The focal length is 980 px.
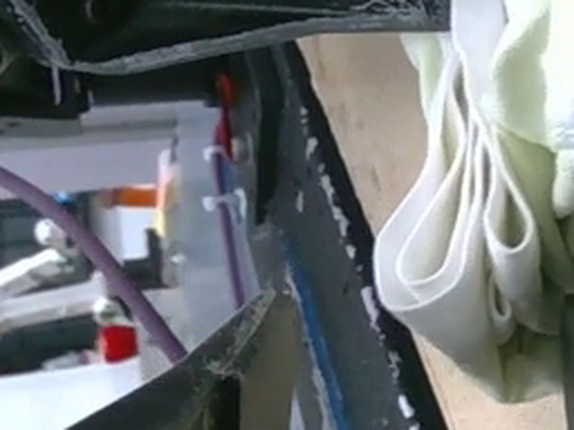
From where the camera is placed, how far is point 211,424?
10.2 centimetres

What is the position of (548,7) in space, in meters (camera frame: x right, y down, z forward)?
(0.032, -0.025, 0.116)

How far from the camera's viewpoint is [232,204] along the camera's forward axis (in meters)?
0.53

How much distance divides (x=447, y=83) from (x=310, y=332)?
0.21 m

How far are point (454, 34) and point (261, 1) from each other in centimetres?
4.2

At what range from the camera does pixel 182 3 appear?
18.4 centimetres

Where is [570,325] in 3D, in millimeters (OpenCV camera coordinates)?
(42, 16, 139)

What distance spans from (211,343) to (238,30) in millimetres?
76

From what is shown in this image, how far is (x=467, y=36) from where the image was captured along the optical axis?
14.0cm

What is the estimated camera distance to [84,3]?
18.6 centimetres

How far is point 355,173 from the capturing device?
29.1 centimetres

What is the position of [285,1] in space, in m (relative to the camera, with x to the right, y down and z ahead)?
(0.000, -0.037, 0.171)

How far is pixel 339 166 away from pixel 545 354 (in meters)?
0.18

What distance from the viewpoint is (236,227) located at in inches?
20.77

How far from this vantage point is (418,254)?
147mm

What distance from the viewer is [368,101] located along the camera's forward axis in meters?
0.27
